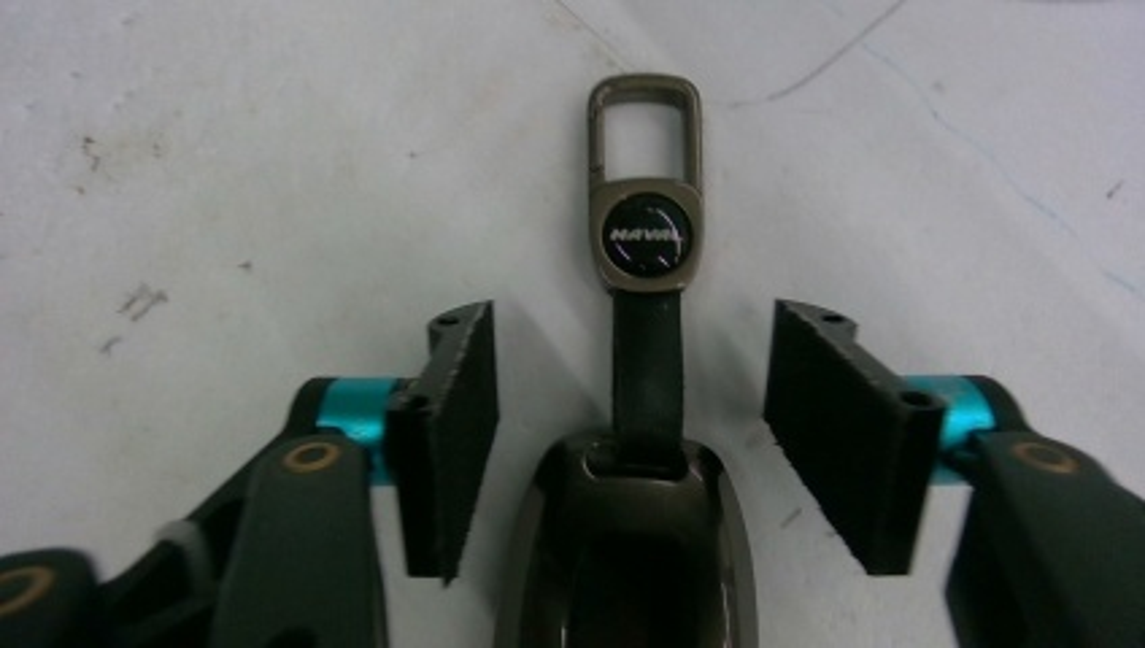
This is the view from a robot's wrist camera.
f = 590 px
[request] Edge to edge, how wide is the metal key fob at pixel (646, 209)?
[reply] To grasp the metal key fob at pixel (646, 209), the gripper must open about 0.8 in.
